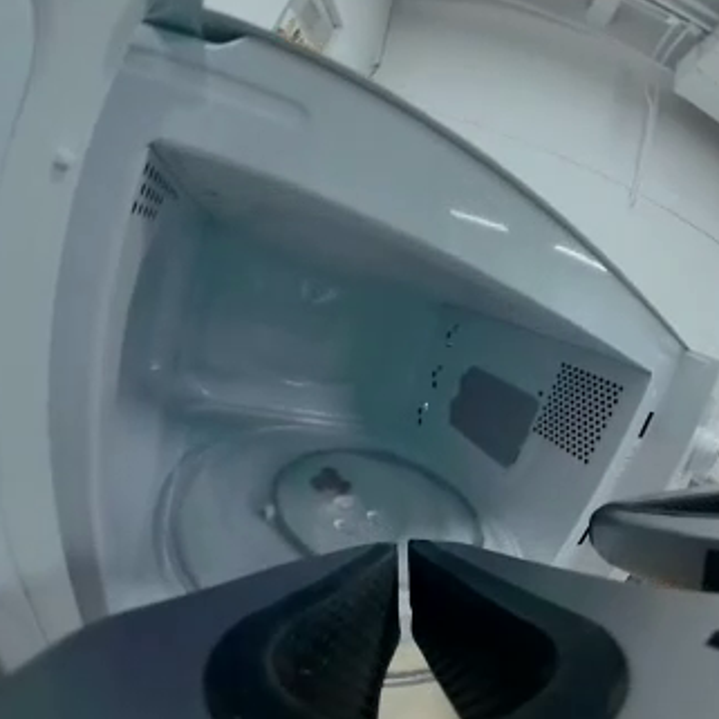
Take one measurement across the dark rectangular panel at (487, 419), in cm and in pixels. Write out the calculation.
Actual span ≈ 6.9 cm
Edges: (475, 444), (507, 383)
Span in the image = √((507 − 475)² + (444 − 383)²) = 69 px
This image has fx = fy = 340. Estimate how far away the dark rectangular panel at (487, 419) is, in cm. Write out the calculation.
Depth = focal length × actual span / span in the image = 340 × 6.9 / 69 = 34.0 cm
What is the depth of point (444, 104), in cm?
164.4
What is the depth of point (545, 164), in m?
1.65
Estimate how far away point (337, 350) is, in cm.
38.4
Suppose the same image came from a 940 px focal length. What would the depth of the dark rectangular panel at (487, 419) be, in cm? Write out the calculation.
Depth = focal length × actual span / span in the image = 940 × 6.9 / 69 = 94.0 cm
